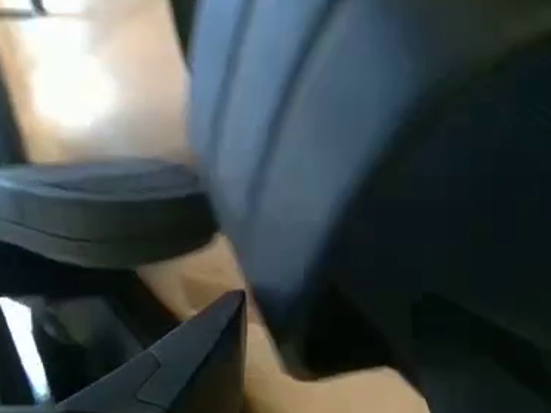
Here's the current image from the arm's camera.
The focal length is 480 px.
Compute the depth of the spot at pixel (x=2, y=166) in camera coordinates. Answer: About 44.1 cm from the camera.
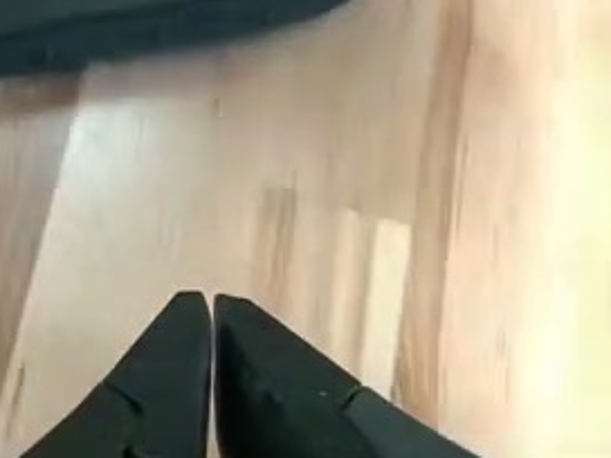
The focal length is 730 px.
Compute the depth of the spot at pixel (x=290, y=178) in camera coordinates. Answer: About 17.8 cm from the camera.
